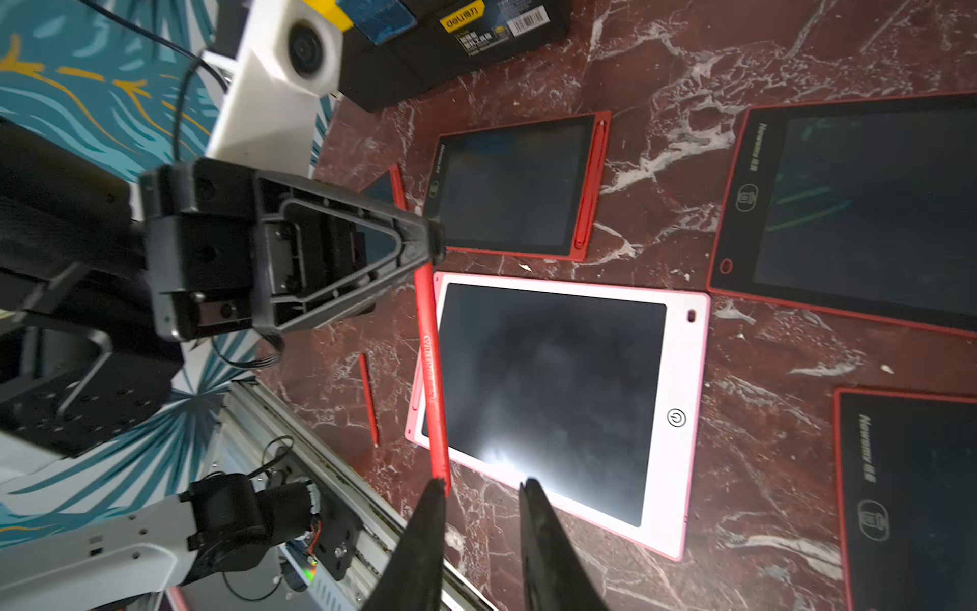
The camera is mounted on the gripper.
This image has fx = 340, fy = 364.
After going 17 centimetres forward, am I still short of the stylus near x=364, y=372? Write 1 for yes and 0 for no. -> 1
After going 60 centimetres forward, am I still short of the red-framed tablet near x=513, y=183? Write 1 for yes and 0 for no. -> 0
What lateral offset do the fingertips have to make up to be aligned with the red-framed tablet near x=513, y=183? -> 3.4 centimetres right
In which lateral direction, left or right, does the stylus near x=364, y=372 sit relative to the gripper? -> left
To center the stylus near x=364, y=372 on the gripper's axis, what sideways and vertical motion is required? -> 15.8 centimetres left, 19.7 centimetres down
